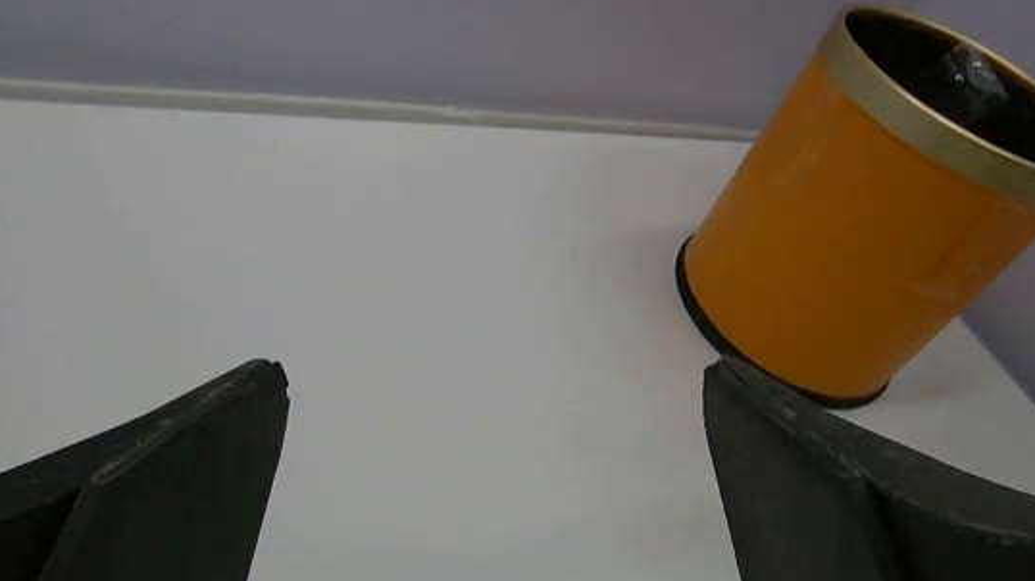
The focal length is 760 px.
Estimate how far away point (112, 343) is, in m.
0.474
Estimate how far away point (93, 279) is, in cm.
50.0
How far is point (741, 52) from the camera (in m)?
0.893
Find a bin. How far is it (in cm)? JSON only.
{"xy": [855, 251], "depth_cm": 55.8}
